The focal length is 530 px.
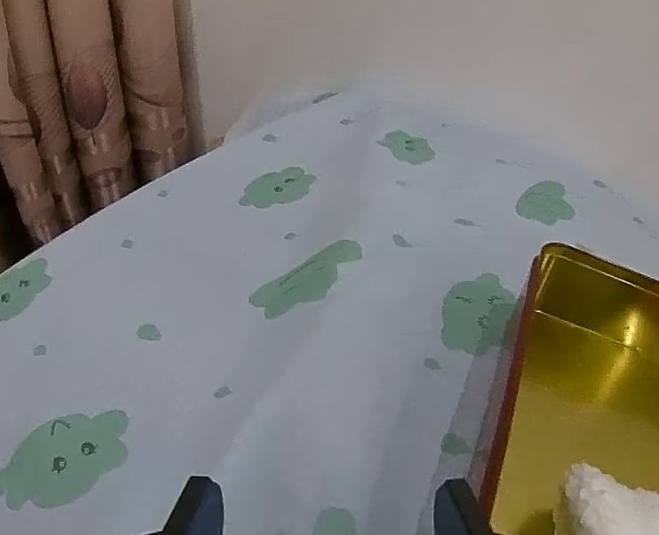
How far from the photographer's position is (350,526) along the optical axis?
0.608 ft

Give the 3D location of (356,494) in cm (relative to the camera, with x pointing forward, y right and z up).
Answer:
(19.7, 1.1, -9.0)

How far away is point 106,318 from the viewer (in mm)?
265

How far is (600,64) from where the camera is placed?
40.2cm

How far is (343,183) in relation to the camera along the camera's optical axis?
39.3cm

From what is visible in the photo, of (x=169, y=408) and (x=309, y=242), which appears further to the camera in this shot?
(x=309, y=242)

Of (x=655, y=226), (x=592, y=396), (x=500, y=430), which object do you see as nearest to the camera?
(x=500, y=430)

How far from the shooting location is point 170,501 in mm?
186

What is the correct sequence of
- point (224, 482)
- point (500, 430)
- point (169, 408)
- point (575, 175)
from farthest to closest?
point (575, 175), point (169, 408), point (224, 482), point (500, 430)

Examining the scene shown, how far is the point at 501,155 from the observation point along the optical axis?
1.486ft

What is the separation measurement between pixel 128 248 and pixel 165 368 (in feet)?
0.35

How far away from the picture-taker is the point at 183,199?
0.36m

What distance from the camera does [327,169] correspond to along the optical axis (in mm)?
408

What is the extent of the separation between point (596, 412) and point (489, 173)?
237 mm

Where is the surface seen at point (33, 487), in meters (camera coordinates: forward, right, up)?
(0.181, -0.124, -0.087)

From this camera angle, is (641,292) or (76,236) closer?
(641,292)

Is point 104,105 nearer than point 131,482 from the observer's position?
No

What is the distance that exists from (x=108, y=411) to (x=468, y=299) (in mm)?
202

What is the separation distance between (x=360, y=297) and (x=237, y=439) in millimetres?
112

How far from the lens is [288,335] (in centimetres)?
26.6

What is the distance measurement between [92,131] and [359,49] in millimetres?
345

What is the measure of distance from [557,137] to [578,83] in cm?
5.9

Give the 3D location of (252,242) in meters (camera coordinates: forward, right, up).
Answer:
(0.329, -0.048, 0.016)
